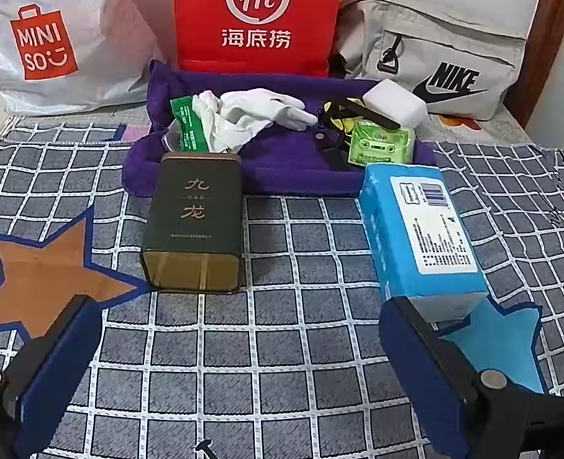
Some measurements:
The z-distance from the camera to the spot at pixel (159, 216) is twelve inches.
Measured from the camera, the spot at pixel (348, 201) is seventeen inches away.
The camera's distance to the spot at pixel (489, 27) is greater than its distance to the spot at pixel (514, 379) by eight inches.
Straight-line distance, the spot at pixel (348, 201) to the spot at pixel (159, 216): eight inches.
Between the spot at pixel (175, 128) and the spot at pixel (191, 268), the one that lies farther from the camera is the spot at pixel (175, 128).
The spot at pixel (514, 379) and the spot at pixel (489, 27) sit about twenty-one inches from each other.
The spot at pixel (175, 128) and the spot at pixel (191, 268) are eight inches apart.
